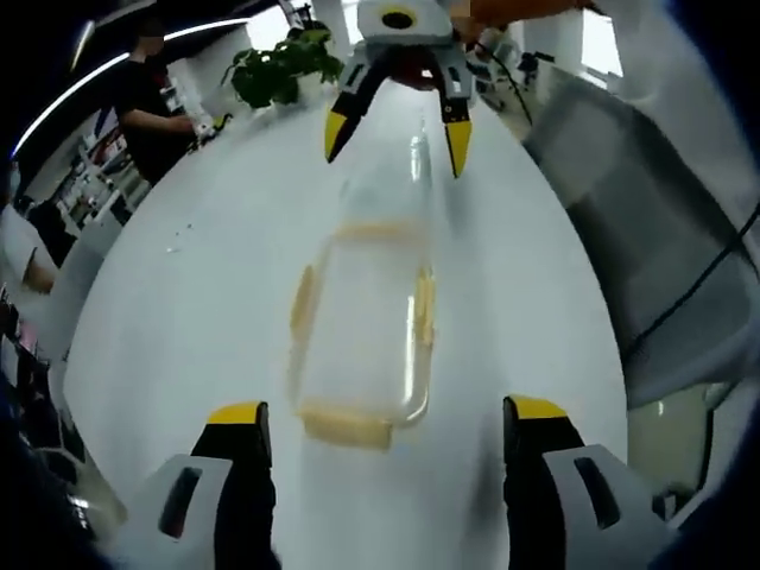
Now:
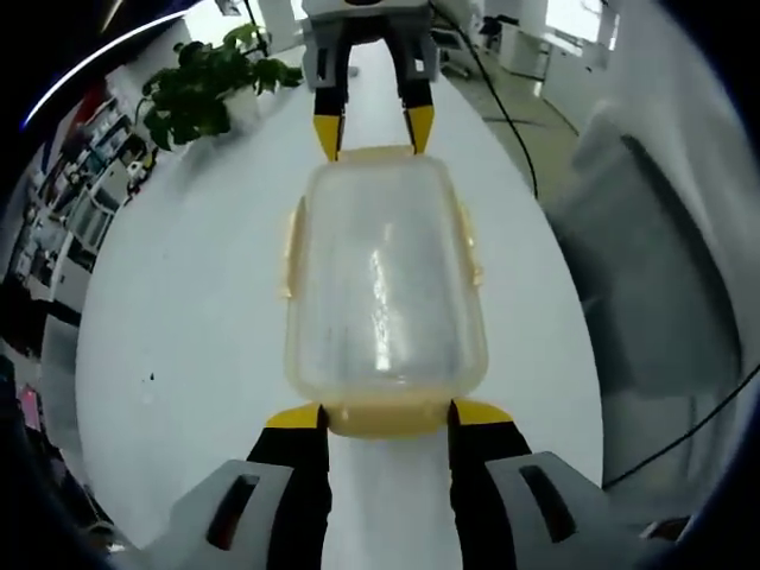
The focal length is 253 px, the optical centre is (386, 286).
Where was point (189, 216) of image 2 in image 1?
[258, 146]
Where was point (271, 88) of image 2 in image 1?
[331, 80]
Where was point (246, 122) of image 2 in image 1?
[310, 99]
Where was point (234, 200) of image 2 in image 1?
[297, 134]
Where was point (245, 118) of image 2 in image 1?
[310, 95]
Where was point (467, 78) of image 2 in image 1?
[504, 110]
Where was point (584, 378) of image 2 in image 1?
[559, 219]
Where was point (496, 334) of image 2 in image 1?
[473, 180]
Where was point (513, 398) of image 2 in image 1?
[488, 213]
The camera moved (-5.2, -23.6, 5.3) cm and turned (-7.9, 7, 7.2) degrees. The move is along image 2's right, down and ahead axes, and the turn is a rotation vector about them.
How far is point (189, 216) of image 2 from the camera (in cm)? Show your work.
Match in image 1: (258, 146)
Lens distortion: too large to triangulate
Depth by eye ≈ 35.1 cm
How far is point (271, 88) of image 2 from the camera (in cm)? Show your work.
Match in image 1: (331, 80)
Lens distortion: too large to triangulate
Depth by eye ≈ 44.0 cm
